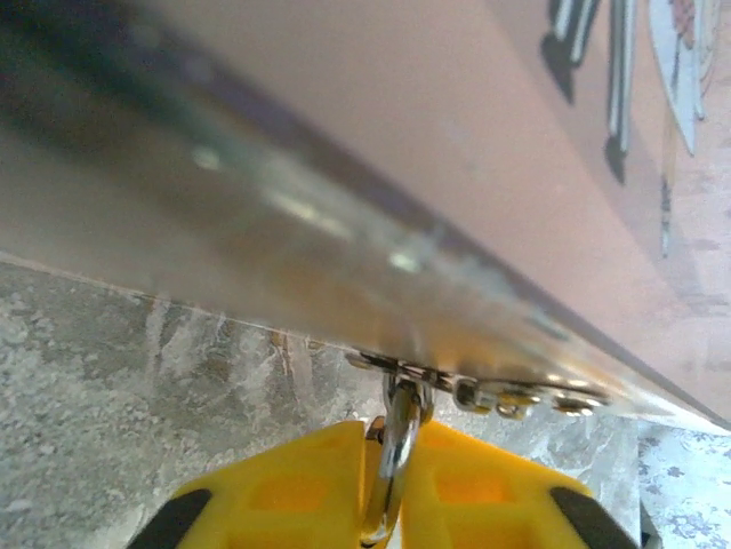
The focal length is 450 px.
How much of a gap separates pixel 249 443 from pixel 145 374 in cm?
3.2

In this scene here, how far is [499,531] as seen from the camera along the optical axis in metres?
0.06

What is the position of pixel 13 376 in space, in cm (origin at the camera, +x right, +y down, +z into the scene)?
(-6.1, 1.7, 7.6)

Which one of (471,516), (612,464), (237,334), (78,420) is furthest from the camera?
(612,464)

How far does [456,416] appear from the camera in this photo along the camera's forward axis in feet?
0.58

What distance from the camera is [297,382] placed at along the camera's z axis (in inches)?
4.75

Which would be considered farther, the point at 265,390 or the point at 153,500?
the point at 265,390

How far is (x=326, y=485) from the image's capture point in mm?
68

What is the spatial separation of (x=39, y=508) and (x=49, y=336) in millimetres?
30

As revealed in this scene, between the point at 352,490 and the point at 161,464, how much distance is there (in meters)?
0.05

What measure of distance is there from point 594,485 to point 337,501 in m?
0.31

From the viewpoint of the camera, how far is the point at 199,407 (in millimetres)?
100

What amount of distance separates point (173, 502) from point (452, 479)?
4.2 centimetres

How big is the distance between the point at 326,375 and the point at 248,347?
27 millimetres

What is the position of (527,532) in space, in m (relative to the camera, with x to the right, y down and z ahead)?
(0.021, 0.035, 0.060)

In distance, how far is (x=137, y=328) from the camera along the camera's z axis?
0.09 meters

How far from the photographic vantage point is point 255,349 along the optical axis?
0.364 feet

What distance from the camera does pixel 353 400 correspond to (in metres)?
0.14

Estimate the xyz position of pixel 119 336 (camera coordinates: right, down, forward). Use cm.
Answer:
(-5.0, 1.2, 8.8)

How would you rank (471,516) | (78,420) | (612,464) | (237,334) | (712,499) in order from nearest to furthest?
(471,516), (78,420), (237,334), (612,464), (712,499)

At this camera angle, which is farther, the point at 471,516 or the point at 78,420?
the point at 78,420

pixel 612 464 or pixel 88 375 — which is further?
pixel 612 464

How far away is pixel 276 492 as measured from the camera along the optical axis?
0.07 meters
